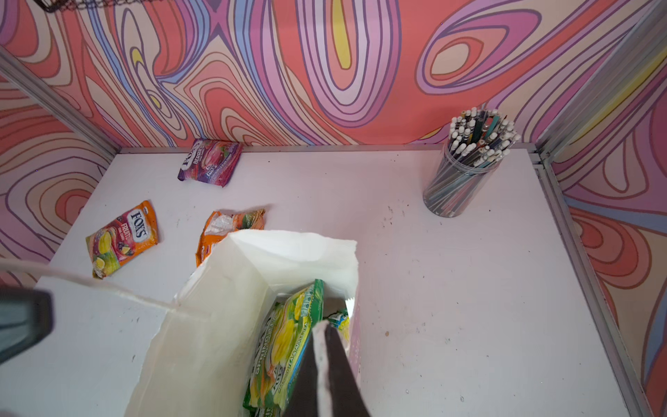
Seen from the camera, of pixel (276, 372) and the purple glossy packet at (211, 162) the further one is the purple glossy packet at (211, 162).
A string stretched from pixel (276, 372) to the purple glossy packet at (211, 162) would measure 513 mm.
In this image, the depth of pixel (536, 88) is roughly 448 mm.
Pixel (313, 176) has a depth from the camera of 572 mm.
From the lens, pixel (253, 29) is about 432 mm away.
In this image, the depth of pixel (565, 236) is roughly 436 mm.
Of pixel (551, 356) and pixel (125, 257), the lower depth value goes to pixel (551, 356).
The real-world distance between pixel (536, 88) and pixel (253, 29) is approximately 548 mm.
